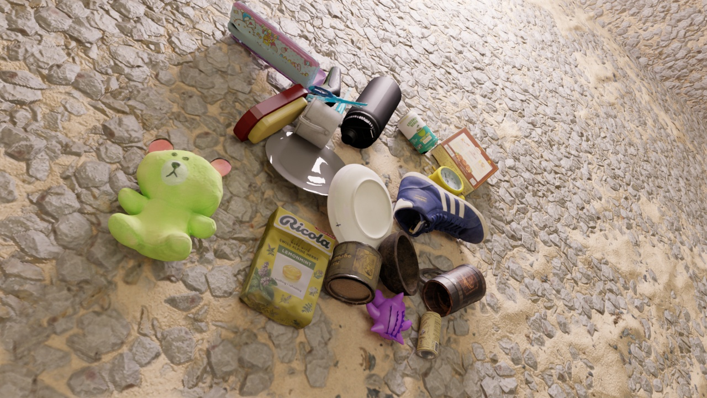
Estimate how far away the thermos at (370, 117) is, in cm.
111.2
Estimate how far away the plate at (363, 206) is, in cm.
95.9
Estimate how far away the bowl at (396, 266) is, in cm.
95.0
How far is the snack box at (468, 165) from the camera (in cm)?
127.5
